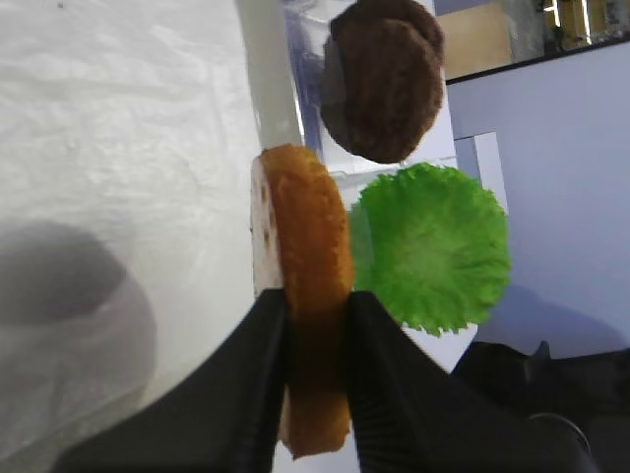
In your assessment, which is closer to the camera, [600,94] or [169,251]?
[169,251]

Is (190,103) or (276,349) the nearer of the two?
(276,349)

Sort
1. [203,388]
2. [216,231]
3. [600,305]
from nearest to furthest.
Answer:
[203,388] < [216,231] < [600,305]

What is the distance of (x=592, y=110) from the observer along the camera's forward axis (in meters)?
1.778

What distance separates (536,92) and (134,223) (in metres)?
1.980

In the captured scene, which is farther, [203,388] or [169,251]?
[169,251]

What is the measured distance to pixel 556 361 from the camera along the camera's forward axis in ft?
5.111

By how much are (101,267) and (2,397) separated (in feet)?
0.179

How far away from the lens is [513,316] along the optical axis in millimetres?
1842

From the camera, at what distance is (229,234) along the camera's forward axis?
25.5 cm

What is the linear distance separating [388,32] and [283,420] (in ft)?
0.818

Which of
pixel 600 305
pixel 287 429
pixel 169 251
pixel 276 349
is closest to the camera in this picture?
pixel 276 349

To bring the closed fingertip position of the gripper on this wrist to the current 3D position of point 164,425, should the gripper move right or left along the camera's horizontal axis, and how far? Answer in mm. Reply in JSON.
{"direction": "left", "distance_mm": 21}

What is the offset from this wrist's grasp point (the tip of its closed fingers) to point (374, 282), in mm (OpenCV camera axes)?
(40, 20, 220)

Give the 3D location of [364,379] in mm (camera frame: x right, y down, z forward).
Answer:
(9, 31, 92)

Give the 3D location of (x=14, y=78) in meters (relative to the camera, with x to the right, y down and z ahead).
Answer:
(-0.107, -0.048, 0.172)

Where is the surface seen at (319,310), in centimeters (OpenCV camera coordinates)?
(0.1, 2.2, 11.1)

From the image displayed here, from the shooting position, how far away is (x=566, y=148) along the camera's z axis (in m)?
1.807

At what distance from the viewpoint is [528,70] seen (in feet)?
6.268

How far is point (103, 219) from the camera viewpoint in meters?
0.195

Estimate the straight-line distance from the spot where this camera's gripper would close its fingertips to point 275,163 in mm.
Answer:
43

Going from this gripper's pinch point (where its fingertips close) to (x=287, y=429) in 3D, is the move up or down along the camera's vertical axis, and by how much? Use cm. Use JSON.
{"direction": "down", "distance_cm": 2.5}

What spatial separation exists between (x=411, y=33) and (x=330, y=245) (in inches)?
8.80

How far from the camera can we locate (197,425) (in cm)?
6.3

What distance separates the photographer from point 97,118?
7.80 inches

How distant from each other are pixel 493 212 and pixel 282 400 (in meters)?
0.258

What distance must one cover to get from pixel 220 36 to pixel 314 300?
19.9 centimetres
